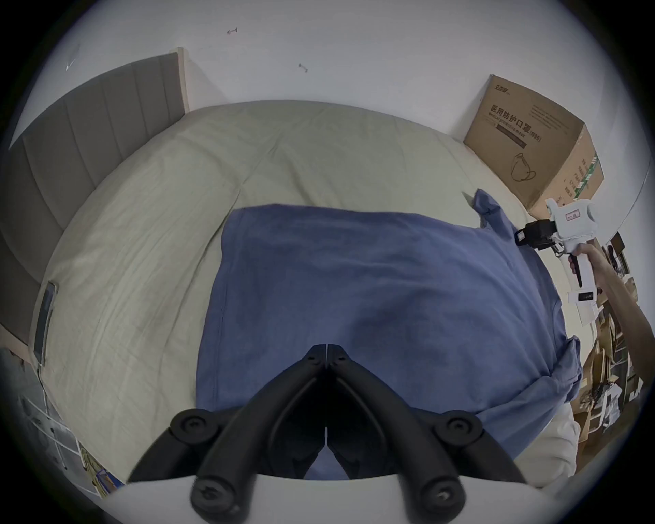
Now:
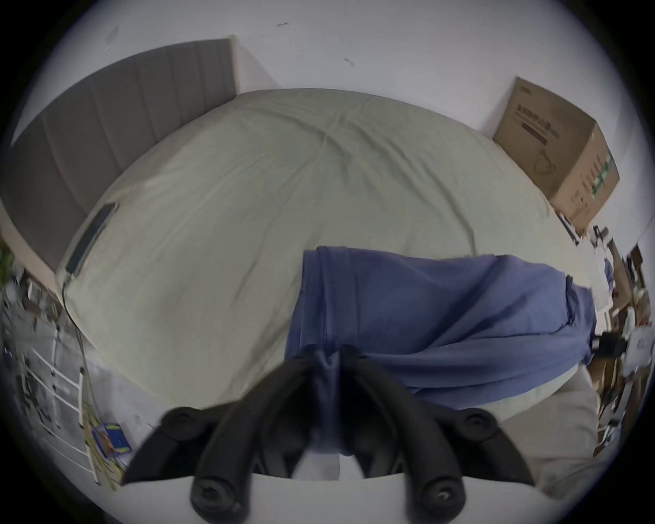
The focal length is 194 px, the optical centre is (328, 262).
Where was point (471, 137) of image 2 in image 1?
[439, 145]
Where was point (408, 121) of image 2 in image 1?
[362, 135]
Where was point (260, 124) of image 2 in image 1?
[178, 168]
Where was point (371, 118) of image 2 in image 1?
[312, 139]
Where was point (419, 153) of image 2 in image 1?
[367, 190]
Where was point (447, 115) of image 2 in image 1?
[412, 119]
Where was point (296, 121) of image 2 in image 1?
[217, 159]
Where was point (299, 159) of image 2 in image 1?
[198, 236]
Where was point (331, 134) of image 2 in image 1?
[249, 179]
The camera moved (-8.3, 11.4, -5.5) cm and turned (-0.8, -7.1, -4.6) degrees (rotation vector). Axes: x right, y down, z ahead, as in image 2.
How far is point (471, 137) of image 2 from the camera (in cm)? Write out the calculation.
Match in image 1: (439, 145)
Lens distortion: too large to triangulate
Depth by eye ≈ 54.9 cm
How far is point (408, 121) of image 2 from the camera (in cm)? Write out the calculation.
Match in image 1: (362, 135)
Lens distortion: too large to triangulate
Depth by eye ≈ 47.1 cm
